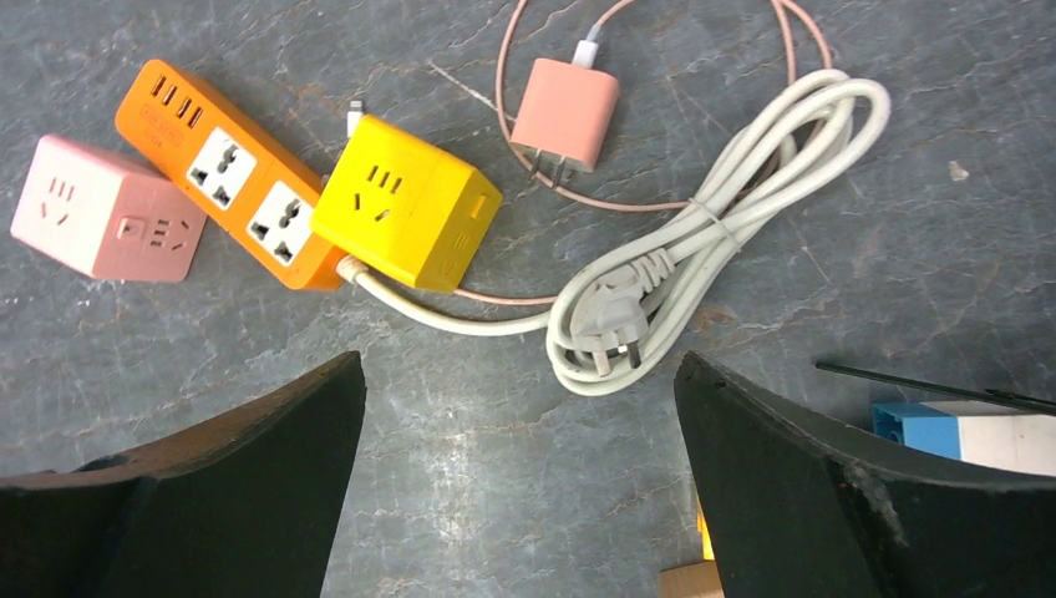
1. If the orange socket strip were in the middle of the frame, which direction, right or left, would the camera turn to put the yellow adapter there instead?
Right
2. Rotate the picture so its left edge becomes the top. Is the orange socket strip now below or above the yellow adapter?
Above
